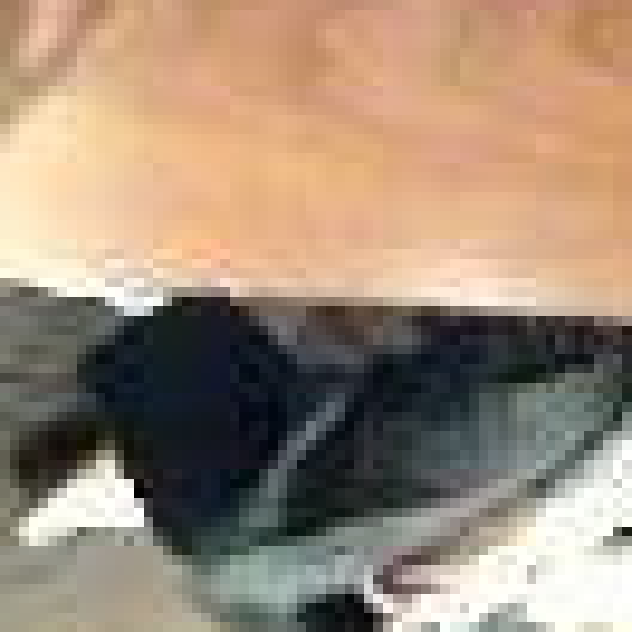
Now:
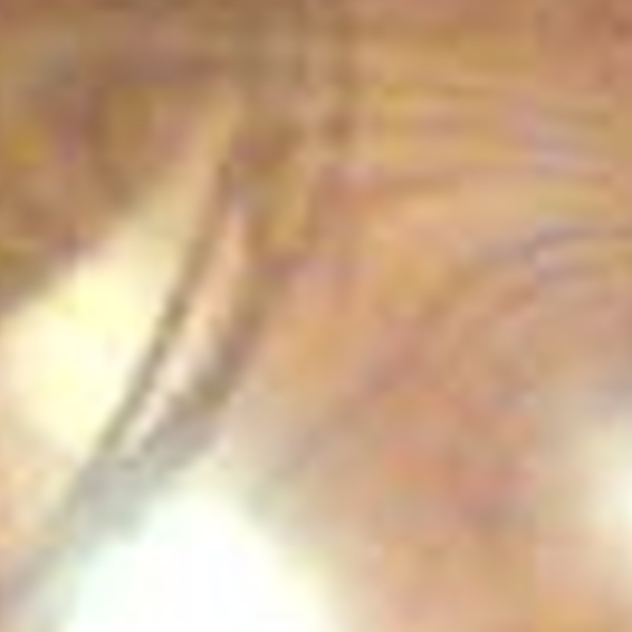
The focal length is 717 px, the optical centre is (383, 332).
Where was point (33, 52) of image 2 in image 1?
out of view
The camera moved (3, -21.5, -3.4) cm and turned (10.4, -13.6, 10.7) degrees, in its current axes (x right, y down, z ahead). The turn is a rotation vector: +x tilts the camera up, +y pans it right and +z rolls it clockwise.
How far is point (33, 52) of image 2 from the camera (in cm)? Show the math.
Same point in image 1: out of view, so can't triangulate
Depth ≈ 12.0 cm
